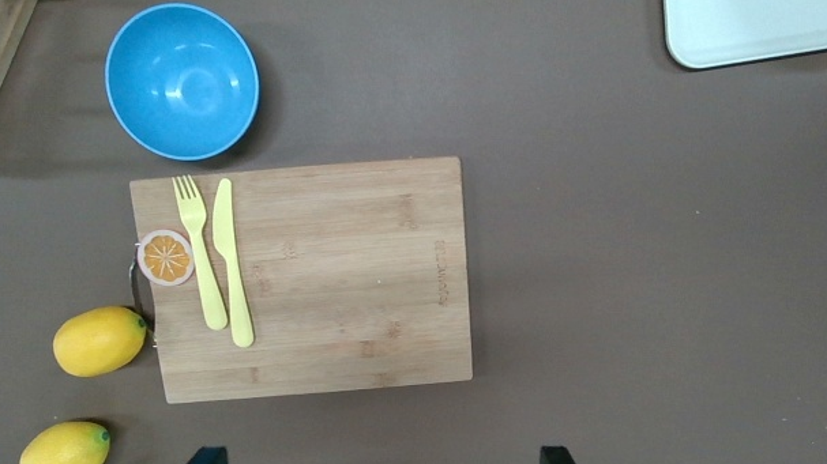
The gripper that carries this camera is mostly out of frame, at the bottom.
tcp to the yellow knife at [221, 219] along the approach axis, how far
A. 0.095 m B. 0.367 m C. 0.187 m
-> B
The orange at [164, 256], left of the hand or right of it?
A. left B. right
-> A
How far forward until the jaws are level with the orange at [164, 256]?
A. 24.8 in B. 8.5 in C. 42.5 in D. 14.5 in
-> D
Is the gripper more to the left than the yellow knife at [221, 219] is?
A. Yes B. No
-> B
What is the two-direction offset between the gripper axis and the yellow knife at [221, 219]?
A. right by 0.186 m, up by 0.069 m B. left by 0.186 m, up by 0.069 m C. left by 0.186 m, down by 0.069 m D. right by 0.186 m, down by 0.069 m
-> B
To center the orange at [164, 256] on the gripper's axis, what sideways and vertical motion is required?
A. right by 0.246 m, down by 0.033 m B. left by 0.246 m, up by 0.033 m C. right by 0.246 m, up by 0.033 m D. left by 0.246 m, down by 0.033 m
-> B
